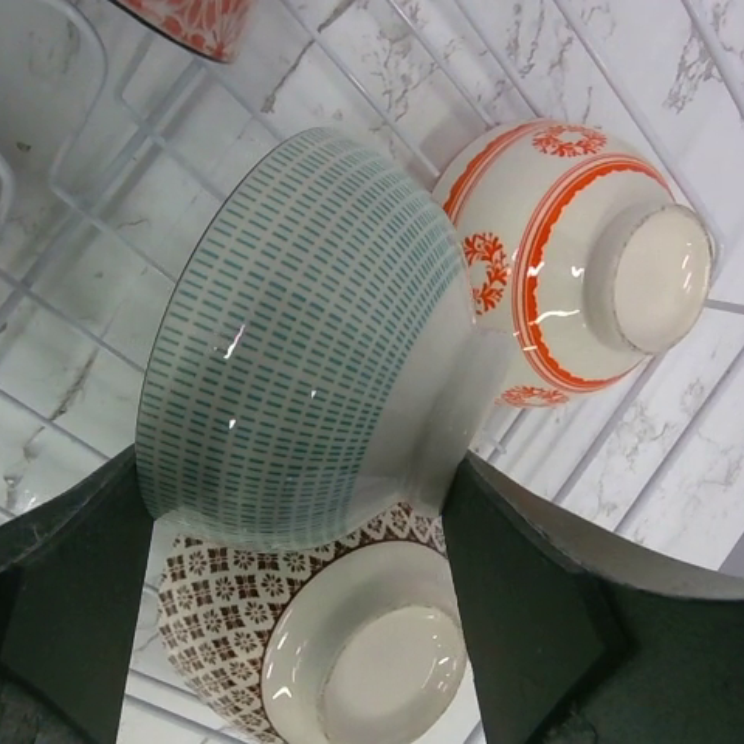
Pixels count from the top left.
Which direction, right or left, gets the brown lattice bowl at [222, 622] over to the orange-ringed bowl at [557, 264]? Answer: right
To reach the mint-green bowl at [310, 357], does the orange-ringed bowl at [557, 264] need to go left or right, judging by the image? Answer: left
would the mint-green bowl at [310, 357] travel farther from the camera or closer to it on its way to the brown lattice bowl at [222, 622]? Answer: farther
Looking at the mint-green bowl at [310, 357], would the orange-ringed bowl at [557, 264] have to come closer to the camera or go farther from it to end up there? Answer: closer
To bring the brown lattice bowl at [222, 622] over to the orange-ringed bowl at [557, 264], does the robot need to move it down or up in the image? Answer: up
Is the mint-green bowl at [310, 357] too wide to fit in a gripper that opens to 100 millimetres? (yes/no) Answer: No
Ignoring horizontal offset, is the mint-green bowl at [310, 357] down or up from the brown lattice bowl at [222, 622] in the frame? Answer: up
